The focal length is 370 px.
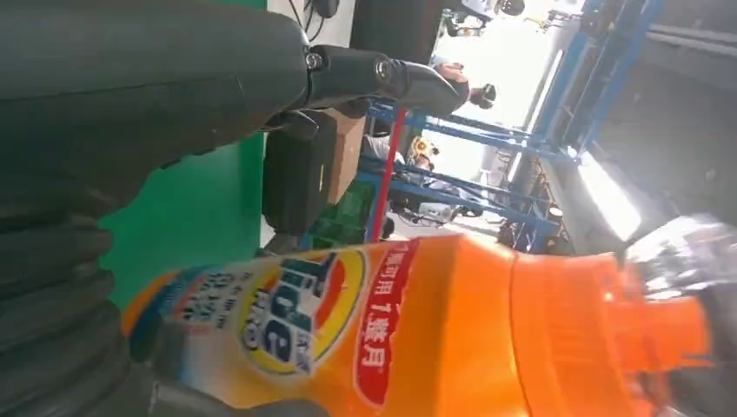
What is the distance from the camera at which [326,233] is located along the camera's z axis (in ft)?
10.602

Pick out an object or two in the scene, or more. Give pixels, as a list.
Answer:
- label [305, 314]

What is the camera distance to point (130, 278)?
50.0cm

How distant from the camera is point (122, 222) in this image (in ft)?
1.519
